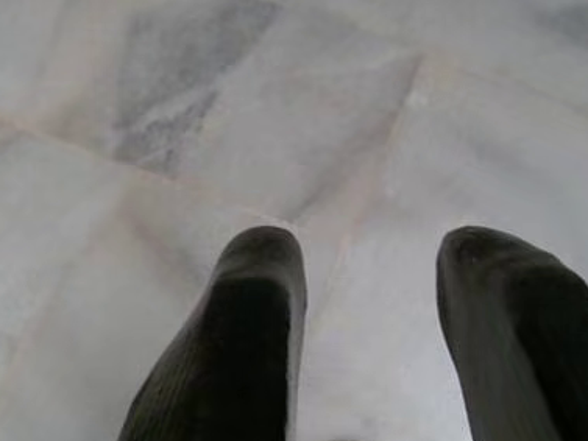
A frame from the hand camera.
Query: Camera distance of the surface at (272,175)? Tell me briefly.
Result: Depth: 28.0 inches.
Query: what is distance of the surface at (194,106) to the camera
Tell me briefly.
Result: Looks like 29.2 inches.
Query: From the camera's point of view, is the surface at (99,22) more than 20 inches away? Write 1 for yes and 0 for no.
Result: 1
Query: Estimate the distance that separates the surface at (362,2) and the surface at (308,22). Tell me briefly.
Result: Straight line: 2.8 inches.
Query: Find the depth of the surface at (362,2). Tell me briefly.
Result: 30.0 inches.
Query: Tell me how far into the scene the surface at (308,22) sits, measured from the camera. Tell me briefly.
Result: 29.9 inches from the camera.
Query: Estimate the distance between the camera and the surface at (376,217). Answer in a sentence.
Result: Its depth is about 27.1 inches.
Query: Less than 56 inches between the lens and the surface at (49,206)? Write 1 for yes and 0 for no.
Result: 1
